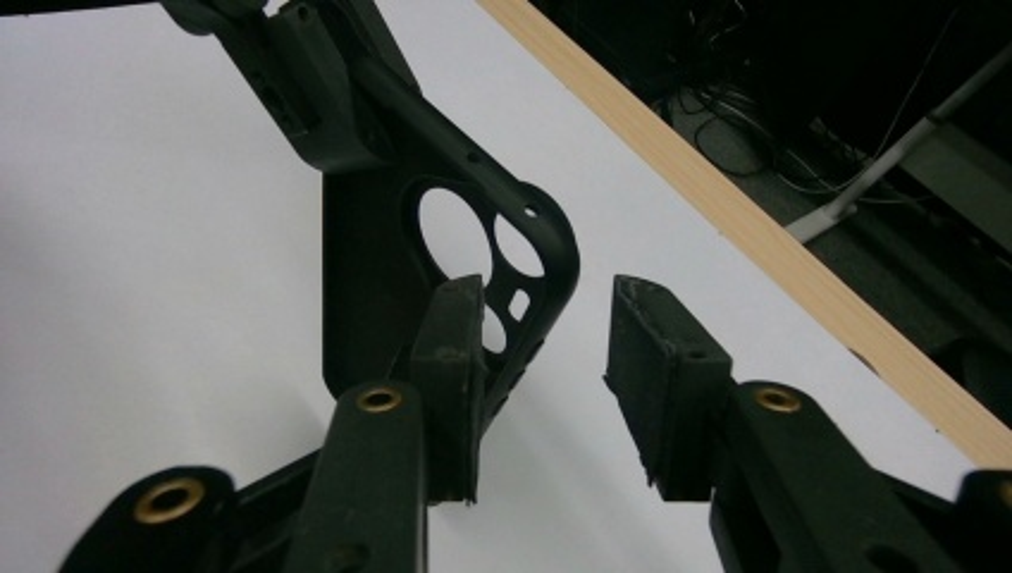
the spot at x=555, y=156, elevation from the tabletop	0 centimetres
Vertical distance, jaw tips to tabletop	18 centimetres
